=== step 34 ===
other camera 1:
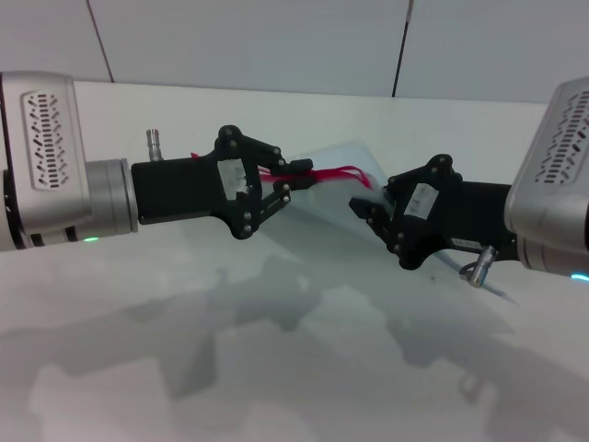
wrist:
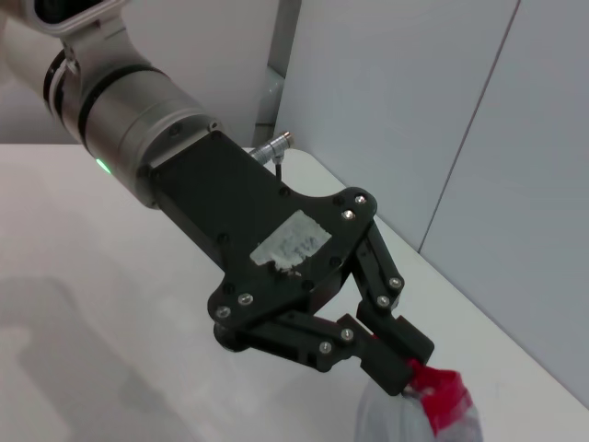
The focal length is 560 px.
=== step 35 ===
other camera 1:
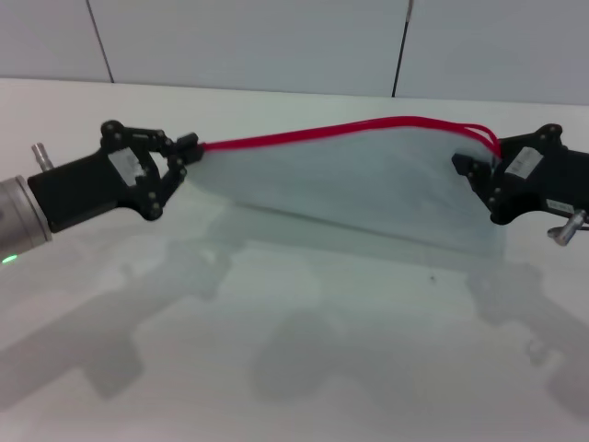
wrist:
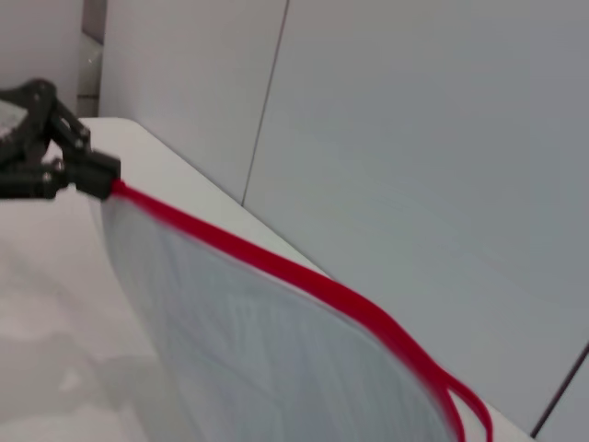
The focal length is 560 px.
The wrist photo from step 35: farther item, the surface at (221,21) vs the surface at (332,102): The surface at (221,21).
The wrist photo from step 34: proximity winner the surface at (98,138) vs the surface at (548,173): The surface at (98,138).
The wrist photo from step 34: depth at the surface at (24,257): 0.48 m.
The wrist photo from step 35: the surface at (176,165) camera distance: 0.72 m.
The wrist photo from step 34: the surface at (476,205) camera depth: 0.56 m.
